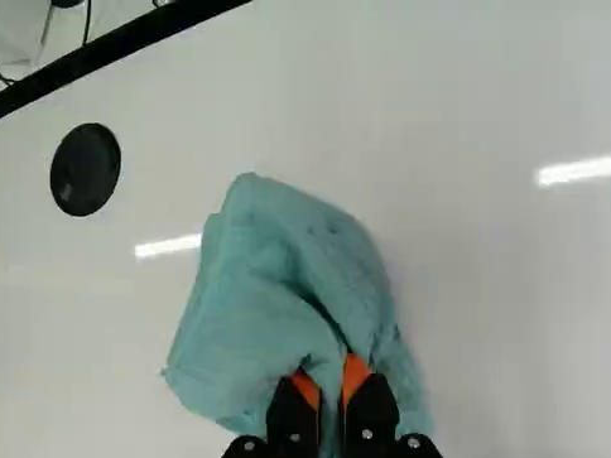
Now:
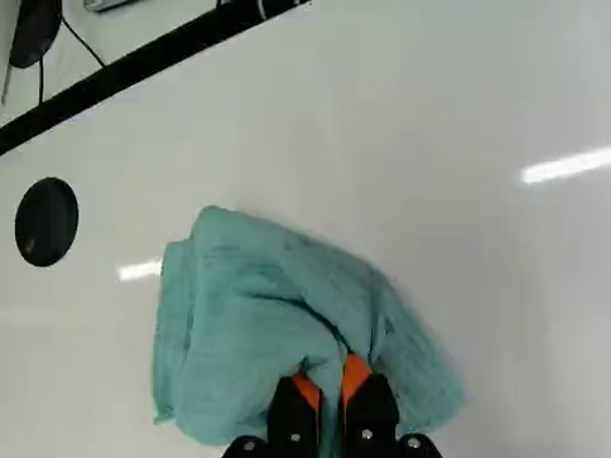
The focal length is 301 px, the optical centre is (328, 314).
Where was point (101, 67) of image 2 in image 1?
[155, 7]
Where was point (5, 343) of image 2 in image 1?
[32, 296]
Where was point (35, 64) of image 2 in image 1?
[81, 5]
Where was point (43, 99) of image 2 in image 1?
[88, 40]
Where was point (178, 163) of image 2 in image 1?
[236, 111]
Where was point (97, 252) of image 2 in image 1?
[140, 204]
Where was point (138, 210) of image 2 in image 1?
[188, 160]
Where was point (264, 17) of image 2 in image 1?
out of view
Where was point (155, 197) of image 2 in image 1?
[208, 147]
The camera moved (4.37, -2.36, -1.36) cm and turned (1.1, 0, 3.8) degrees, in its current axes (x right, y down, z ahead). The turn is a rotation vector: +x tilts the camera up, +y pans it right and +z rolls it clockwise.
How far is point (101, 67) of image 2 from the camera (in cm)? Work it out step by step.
Same point in image 1: (155, 7)
Lens distortion: too large to triangulate
Depth ≈ 27.6 cm
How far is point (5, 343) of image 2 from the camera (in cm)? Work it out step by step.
Same point in image 1: (32, 296)
Lens distortion: too large to triangulate
Depth ≈ 30.8 cm
